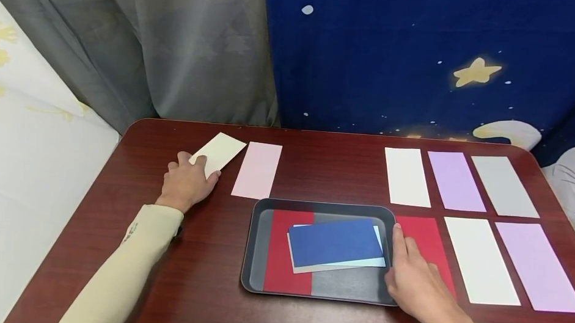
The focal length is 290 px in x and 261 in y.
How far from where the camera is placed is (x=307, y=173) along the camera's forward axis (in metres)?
0.644

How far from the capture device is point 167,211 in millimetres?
469

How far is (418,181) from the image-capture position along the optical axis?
634mm

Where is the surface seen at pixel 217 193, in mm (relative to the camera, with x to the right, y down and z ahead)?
(-148, 76, 611)

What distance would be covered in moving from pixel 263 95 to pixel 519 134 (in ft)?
1.925

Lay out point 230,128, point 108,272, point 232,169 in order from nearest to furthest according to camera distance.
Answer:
point 108,272, point 232,169, point 230,128

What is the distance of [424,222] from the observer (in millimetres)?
580

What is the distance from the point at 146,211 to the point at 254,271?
216 millimetres

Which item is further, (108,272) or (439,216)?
(439,216)

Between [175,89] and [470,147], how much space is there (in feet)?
2.317

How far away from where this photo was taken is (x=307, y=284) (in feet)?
1.669

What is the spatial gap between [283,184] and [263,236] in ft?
0.432

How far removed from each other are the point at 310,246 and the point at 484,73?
18.95 inches

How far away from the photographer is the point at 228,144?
671 mm

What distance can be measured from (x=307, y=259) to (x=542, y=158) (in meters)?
0.599

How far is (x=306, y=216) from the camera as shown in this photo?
585mm

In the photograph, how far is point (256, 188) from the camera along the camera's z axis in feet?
2.041

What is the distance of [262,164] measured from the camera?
66.0cm

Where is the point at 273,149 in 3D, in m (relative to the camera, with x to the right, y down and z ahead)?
(-0.035, -0.032, 0.688)

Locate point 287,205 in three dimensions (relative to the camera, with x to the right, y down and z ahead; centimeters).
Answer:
(0.1, 9.9, 59.2)

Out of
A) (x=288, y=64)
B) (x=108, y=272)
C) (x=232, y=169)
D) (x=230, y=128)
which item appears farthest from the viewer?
(x=230, y=128)

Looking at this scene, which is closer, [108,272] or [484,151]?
[108,272]
